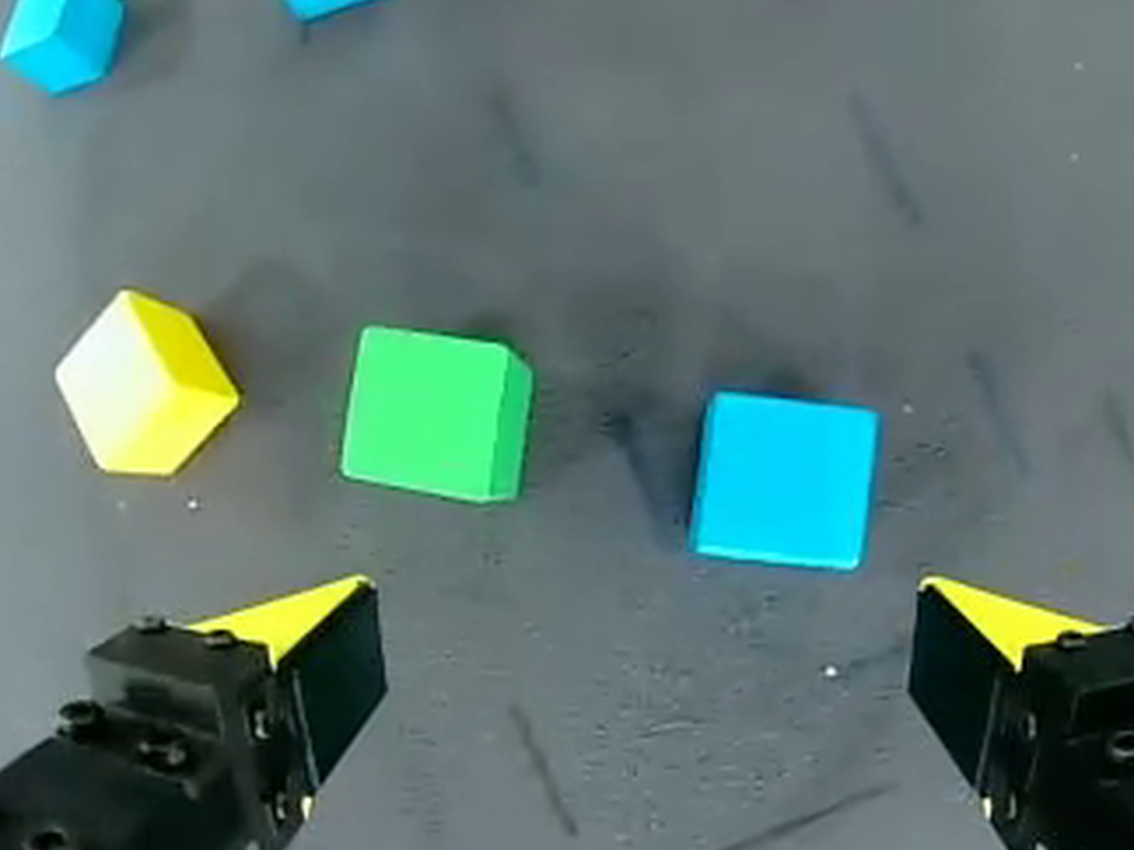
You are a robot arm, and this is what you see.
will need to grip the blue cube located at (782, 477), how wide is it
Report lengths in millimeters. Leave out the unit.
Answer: 33
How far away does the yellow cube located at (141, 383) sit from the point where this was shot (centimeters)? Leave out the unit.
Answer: 13.0
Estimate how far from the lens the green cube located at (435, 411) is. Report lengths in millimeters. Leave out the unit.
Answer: 131
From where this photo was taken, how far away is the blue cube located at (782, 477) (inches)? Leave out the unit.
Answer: 5.1
